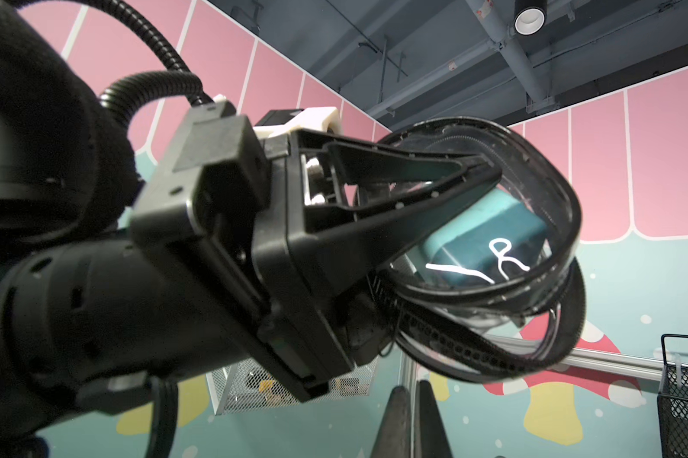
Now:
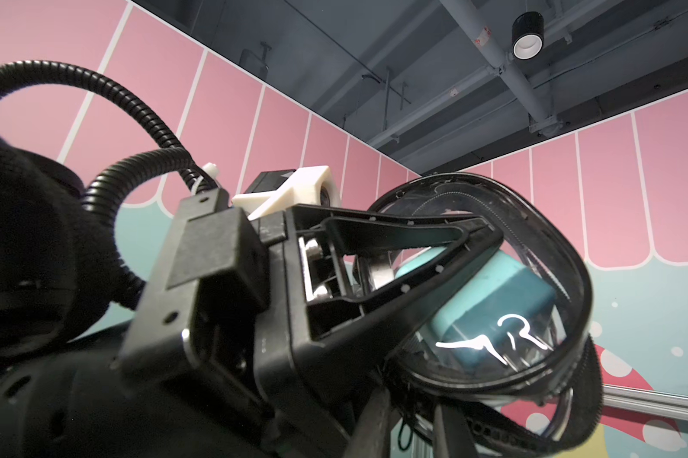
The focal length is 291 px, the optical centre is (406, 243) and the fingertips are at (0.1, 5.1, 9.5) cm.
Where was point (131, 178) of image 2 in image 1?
[143, 92]
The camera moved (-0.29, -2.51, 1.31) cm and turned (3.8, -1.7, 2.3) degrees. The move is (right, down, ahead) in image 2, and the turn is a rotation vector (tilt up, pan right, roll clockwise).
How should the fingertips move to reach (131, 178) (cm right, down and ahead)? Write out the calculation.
In image 1: (143, 92)
Lens distortion: small, but non-square pixels can throw off triangulation
Estimated depth ≈ 11.2 cm
Right of the camera ≈ -10.6 cm
Down from the camera ≈ -2.3 cm
From the fingertips = (right, down, depth) − fingertips = (-10.6, -2.3, 11.2) − (0.1, 5.1, 9.5) = (-10.7, -7.4, 1.7) cm
Between the fingers? no
